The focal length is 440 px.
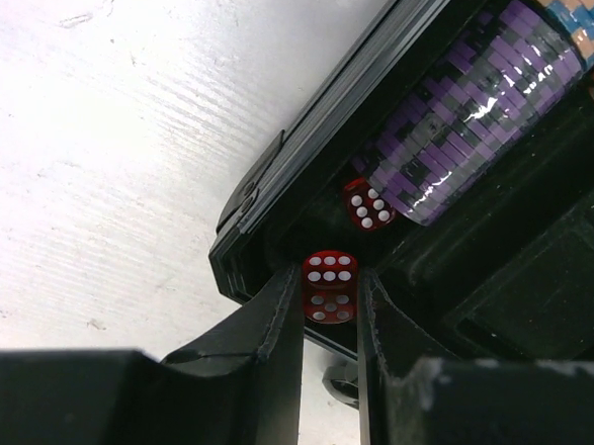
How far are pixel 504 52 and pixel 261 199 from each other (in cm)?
8.1

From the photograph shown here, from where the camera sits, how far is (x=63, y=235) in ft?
0.666

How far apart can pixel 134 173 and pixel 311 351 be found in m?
0.127

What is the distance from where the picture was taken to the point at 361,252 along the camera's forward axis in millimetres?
176

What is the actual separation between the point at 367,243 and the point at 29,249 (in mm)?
150

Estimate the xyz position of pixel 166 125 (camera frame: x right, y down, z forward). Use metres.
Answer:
(-0.050, -0.037, 0.175)

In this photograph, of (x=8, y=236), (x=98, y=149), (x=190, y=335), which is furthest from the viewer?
(x=190, y=335)

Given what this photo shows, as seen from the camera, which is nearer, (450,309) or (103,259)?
(450,309)

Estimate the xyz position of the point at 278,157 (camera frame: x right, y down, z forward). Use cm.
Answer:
(-0.6, -2.2, 14.8)

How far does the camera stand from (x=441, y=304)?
19.2 centimetres

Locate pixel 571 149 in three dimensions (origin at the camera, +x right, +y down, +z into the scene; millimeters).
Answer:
(109, -29, 162)

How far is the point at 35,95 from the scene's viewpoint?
17.1cm

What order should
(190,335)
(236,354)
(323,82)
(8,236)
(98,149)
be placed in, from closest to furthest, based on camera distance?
(236,354) → (323,82) → (98,149) → (8,236) → (190,335)

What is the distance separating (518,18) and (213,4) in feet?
0.323

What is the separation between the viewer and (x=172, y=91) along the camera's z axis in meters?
0.168

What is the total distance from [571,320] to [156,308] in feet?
0.694

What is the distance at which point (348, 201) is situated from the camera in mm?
162

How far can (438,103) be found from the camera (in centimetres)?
12.5

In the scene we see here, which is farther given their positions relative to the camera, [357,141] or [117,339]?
[117,339]

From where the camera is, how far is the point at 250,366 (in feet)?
0.218

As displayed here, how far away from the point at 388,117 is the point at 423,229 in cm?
5.0

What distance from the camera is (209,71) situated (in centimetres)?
16.4

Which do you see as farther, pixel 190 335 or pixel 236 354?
pixel 190 335
